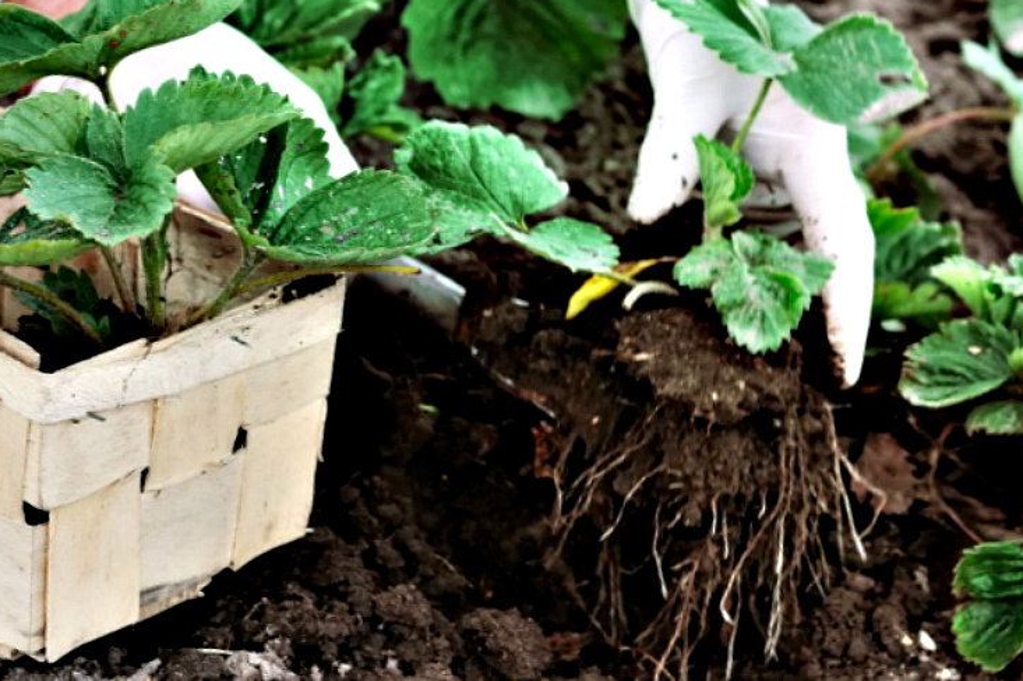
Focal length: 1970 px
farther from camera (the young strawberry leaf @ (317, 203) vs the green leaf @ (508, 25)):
green leaf
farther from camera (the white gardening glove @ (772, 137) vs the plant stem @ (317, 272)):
white gardening glove
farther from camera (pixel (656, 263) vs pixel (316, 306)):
pixel (656, 263)
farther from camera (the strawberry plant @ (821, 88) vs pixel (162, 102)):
strawberry plant @ (821, 88)
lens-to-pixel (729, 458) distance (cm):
71.9
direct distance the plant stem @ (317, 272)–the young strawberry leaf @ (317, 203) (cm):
2.4
